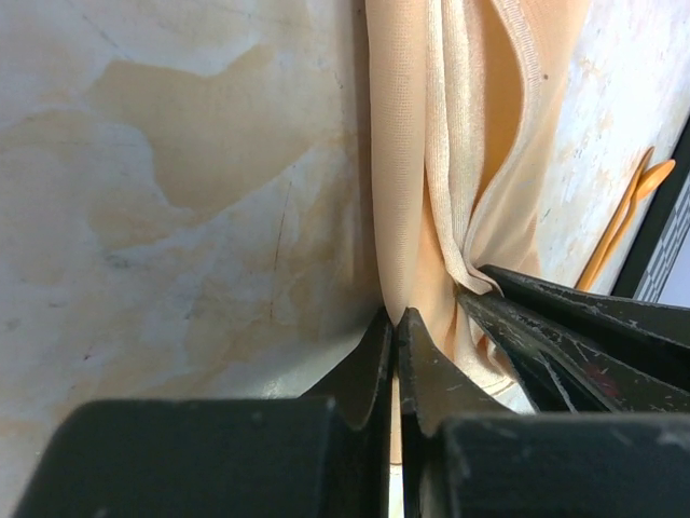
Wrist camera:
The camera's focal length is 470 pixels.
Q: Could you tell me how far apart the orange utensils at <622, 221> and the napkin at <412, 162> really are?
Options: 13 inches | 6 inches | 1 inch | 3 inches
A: 13 inches
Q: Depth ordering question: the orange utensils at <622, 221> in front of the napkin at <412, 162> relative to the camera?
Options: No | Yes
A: No
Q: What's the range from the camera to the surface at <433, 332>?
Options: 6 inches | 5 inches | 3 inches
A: 6 inches
